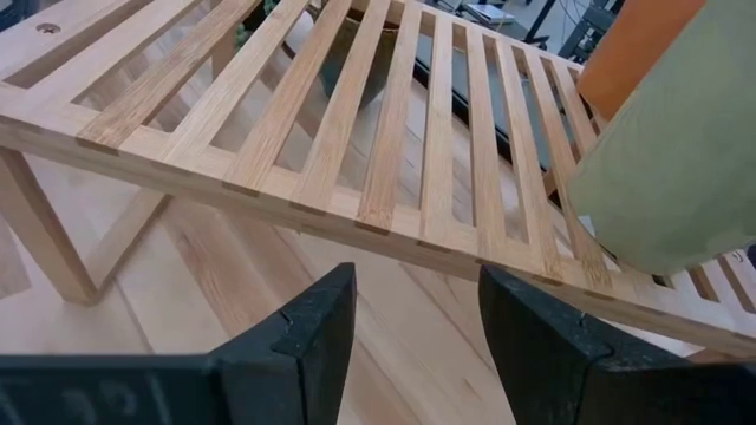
Determine whether the gripper is lined up with the pale green mug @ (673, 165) to a tolerance of 2 in. Answer yes or no. no
tcp to the pale green mug along the approach axis, how far 2.5 in
